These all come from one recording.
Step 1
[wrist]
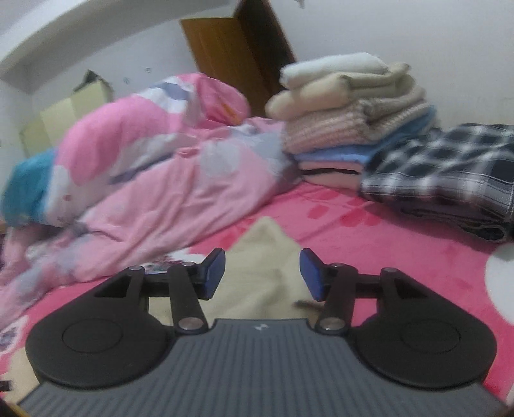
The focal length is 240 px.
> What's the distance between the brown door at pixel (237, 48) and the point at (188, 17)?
73 centimetres.
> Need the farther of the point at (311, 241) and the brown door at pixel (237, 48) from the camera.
The brown door at pixel (237, 48).
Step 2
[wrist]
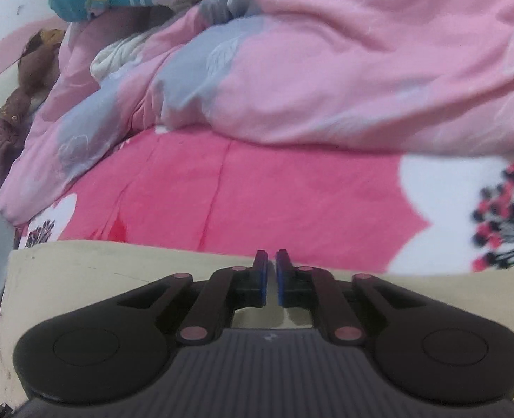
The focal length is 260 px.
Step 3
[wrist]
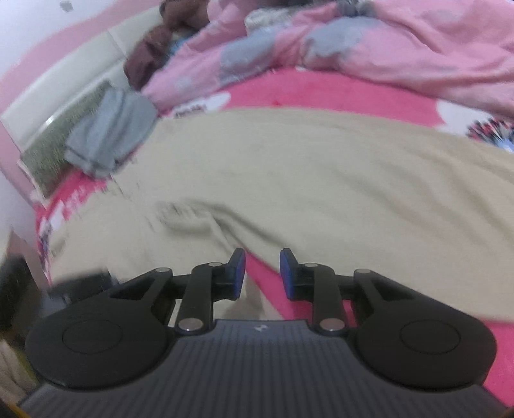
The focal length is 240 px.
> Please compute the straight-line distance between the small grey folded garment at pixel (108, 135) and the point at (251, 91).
37 centimetres.
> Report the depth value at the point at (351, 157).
25 centimetres.
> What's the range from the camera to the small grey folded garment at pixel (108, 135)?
51 centimetres.
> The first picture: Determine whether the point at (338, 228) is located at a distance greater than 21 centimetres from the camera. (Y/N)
Y.
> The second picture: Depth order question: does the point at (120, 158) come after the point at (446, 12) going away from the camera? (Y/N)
Y.
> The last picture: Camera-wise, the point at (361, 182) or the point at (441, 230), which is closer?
The point at (441, 230).
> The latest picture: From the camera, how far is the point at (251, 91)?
49 centimetres.
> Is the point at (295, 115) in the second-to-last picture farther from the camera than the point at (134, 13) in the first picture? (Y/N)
N.
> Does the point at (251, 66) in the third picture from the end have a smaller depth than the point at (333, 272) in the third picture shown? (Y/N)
N.
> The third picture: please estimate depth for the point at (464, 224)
15 centimetres.
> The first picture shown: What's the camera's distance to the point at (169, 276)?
9 centimetres.
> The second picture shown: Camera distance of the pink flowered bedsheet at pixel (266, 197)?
20 centimetres.
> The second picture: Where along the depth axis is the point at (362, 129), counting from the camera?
18 centimetres.
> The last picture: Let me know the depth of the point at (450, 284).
12 centimetres.
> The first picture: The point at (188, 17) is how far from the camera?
200 centimetres.
